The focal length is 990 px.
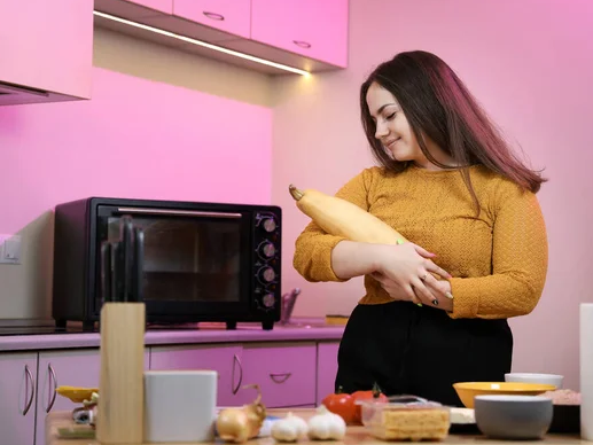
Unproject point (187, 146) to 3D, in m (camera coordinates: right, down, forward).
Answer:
(-0.38, -0.26, 3.43)

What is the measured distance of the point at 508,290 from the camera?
1.66 metres

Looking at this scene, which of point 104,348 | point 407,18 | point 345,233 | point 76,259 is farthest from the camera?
point 407,18

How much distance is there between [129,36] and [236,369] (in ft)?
3.86

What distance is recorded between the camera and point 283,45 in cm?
335

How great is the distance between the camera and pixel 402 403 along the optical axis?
4.25 feet

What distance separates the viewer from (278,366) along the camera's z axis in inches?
114

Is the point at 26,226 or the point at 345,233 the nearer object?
the point at 345,233

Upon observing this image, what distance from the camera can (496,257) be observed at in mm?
1729

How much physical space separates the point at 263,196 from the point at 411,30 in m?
0.83

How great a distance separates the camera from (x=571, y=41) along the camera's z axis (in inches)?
120

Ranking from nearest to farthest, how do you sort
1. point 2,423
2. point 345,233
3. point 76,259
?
point 345,233 < point 2,423 < point 76,259

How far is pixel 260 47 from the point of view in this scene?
334cm

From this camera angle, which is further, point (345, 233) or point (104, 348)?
point (345, 233)

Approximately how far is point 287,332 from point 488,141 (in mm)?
1234

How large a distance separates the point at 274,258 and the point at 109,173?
2.09ft

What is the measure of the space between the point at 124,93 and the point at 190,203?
1.93 feet

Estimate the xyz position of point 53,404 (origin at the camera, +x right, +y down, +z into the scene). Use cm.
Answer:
(-57, 43, 233)

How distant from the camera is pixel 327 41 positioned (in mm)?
3506

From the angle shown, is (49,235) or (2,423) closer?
(2,423)

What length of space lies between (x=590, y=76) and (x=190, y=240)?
1.30 metres

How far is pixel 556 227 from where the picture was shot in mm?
3058

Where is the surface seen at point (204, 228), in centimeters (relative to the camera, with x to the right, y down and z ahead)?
(-26, 2, 287)
